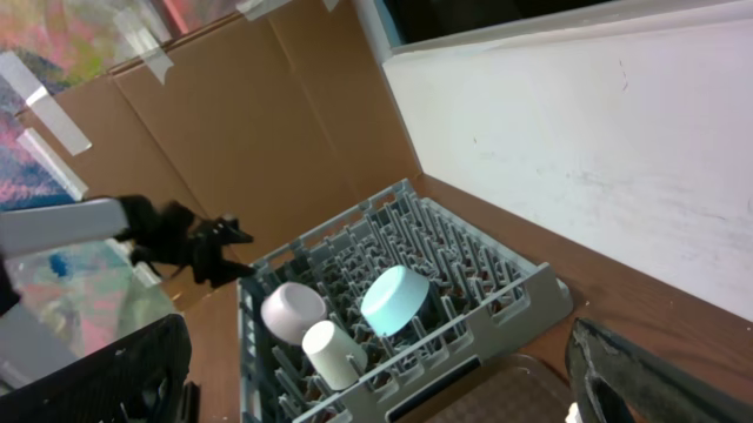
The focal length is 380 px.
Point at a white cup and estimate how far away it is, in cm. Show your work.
Pixel: (331, 346)
Opposite edges: (317, 371), (350, 337)
Apparent size = √((350 - 317)² + (371 - 337)²) = 47 px
Actual size ≈ 6.6 cm
Distance = focal length · actual size / apparent size = 380 · 6.6 / 47 = 53.4 cm
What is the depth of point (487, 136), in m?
0.77
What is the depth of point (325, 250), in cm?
92.3
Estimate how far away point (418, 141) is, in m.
1.11
